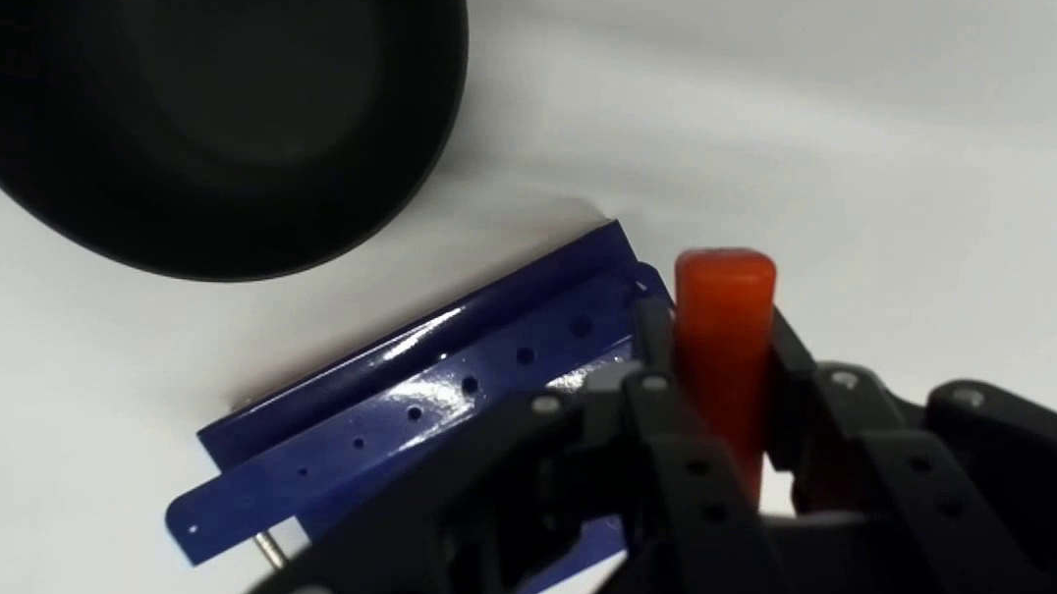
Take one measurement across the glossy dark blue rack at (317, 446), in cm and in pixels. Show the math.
Physical span ≈ 21.2 cm
Opposite edges: (169, 530), (660, 280)
Span in pixels = √((660 − 169)² + (530 − 280)²) = 551 px
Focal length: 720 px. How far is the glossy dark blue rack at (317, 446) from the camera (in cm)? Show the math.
Depth = focal length × physical span / span in pixels = 720 × 21.2 / 551 = 27.7 cm
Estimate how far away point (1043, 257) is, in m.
0.327
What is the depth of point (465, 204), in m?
0.315
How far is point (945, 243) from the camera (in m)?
0.325
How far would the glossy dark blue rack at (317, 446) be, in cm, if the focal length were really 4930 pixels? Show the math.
Depth = focal length × physical span / span in pixels = 4930 × 21.2 / 551 = 189.7 cm
